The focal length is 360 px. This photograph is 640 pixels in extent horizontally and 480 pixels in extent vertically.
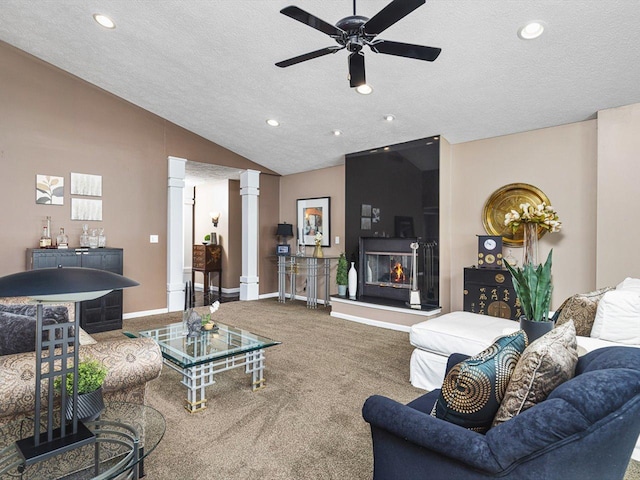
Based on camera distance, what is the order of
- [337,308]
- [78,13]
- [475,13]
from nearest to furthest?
[475,13]
[78,13]
[337,308]

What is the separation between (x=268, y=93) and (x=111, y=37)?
1.76 metres

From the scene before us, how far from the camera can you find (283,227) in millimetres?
7035

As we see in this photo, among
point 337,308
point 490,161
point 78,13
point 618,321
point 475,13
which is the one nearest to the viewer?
point 618,321

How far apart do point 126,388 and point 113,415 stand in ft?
1.22

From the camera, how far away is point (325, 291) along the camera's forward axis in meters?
6.64

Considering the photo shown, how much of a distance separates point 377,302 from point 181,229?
3404mm

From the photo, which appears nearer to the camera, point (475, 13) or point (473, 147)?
point (475, 13)

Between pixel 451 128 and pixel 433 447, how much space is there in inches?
167

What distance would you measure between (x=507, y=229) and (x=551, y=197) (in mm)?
601

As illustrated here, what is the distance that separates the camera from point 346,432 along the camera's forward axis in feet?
7.27

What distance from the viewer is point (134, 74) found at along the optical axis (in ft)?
14.9

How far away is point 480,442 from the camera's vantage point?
1023mm

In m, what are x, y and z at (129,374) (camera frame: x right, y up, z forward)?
(-0.94, -0.66, 1.76)

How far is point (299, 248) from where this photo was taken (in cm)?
715

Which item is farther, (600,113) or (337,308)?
(337,308)

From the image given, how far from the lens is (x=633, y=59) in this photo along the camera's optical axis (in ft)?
9.93

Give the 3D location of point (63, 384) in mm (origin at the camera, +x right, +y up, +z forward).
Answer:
(-855, -481, 1188)

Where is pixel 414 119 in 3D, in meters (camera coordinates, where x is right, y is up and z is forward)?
(1.18, 1.51, 4.47)

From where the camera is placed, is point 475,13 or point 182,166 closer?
point 475,13

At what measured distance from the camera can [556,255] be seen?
4.24 m

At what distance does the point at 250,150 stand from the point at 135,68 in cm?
232

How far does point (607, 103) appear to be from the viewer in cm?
364
